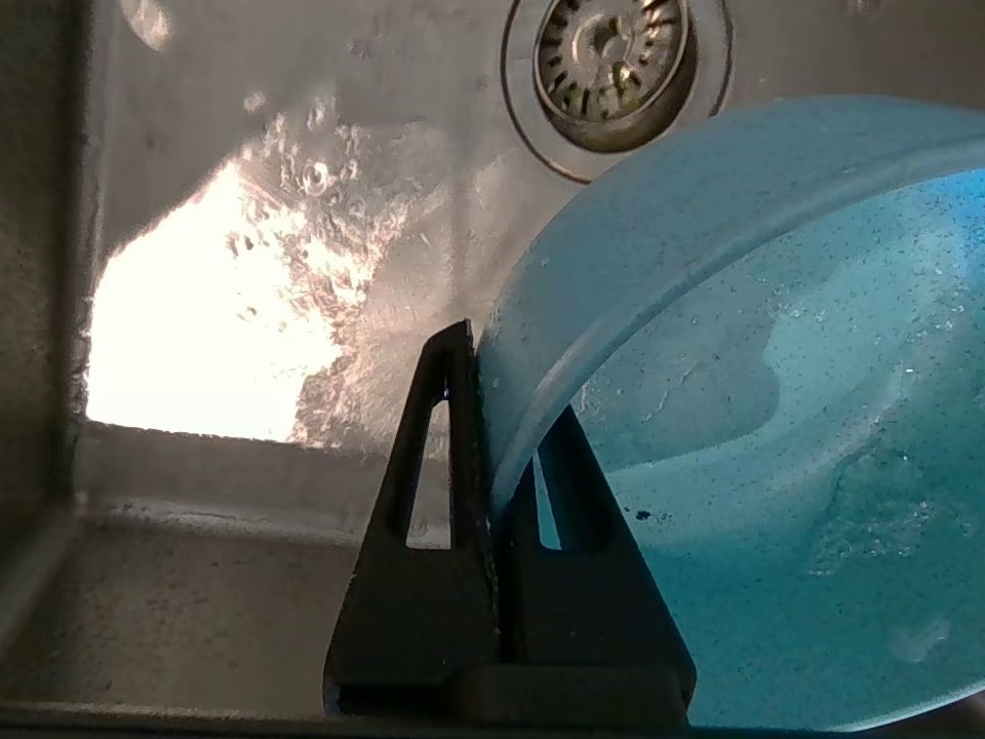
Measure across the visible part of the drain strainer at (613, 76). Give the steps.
Real size ≈ 8.0 cm
Edge pixels: (533, 76), (694, 76)
Apparent size = 694 - 533 = 161 px
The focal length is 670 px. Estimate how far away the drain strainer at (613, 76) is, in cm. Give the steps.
Depth = focal length × real size / apparent size = 670 × 8.0 / 161 = 33.3 cm
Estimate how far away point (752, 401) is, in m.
0.174
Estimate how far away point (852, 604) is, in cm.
17.1
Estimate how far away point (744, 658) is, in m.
0.168
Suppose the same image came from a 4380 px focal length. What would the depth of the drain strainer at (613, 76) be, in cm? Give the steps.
Depth = focal length × real size / apparent size = 4380 × 8.0 / 161 = 217.6 cm
